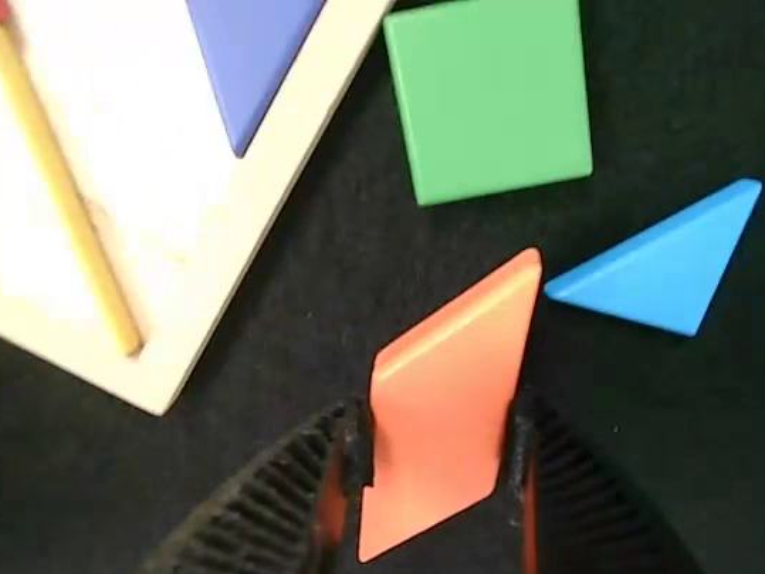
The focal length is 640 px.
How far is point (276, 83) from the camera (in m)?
0.12
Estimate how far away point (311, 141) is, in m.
0.13
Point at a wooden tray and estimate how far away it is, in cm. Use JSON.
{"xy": [195, 320], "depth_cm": 13.9}
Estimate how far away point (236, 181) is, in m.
0.13
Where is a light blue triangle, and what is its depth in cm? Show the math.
Pixel: (662, 272)
Edge pixels: (648, 229), (699, 325)
Size in pixels = √((699 - 648)² + (325 - 229)²) = 109 px
Real size ≈ 2.4 cm
Depth = focal length × real size / size in pixels = 640 × 2.4 / 109 = 14.1 cm
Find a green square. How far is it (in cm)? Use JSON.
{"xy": [491, 93], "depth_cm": 12.1}
